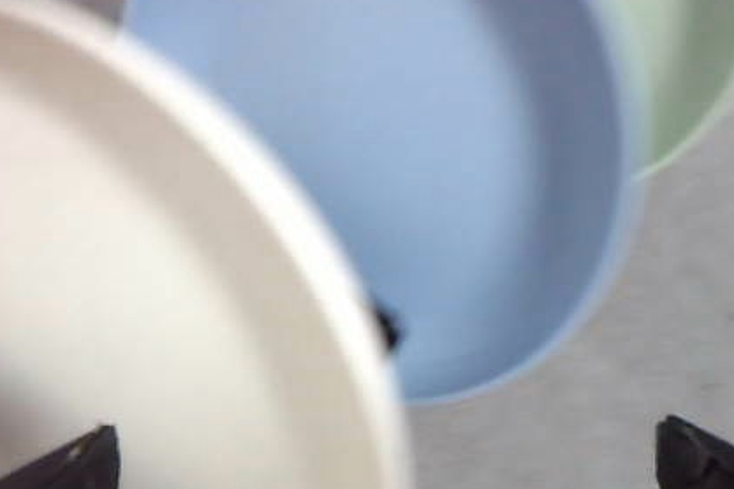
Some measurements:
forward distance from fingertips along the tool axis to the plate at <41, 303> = 0.088 metres
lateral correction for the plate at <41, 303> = Left
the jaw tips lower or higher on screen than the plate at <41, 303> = Lower
